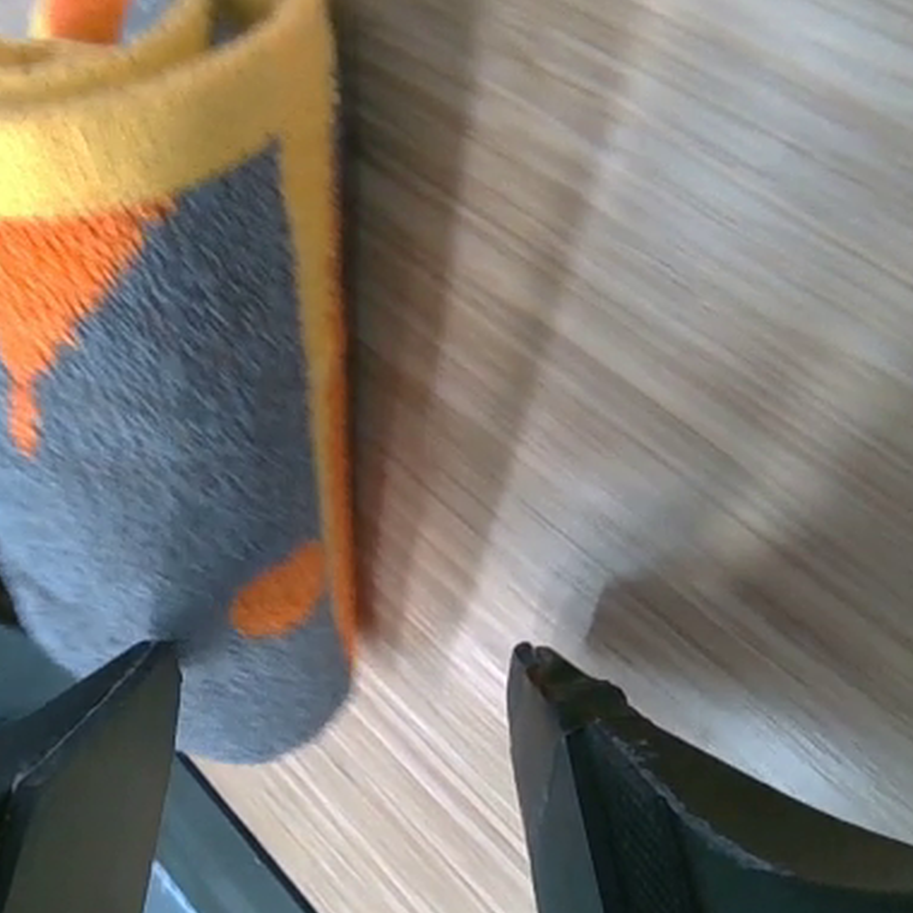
[INFO] gripper lateral delta to the towel at column 90, row 229 (cm; count right as positive): -2.6
[INFO] fingertips to the towel at column 90, row 229 along approach axis (cm): 0.9
